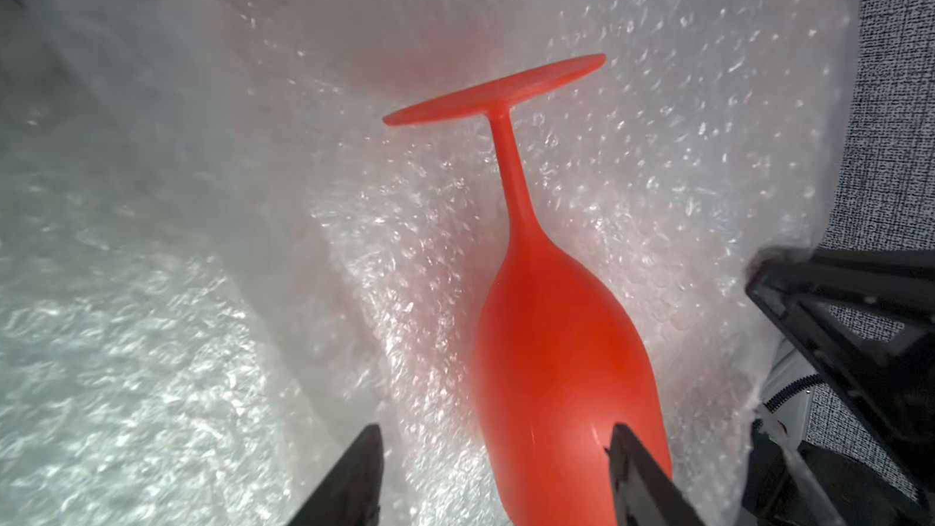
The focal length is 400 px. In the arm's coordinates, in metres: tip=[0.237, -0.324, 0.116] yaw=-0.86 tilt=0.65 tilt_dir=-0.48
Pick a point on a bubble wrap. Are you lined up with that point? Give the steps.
Bubble wrap: pixel (253, 8)
Where the gripper would land if lowered straight down: (358, 295)
Offset right in the picture ≈ -0.026 m
Offset up in the picture ≈ 0.106 m
Picture right, in the arm's axes = (cos(yaw), sin(yaw)) = (cos(-0.86), sin(-0.86)) = (0.652, -0.758)
Picture up, in the arm's axes = (-sin(yaw), cos(yaw)) = (0.758, 0.652)
Move = offset right * picture right + offset up * picture up = -0.026 * (0.652, -0.758) + 0.106 * (0.758, 0.652) = (0.063, 0.089) m
New position = tip + move = (0.237, -0.324) + (0.063, 0.089) = (0.300, -0.235) m
Length of the move = sqrt(0.063^2 + 0.089^2) = 0.109 m
Lined up (within 0.02 m)? 0.109 >= 0.02, so no
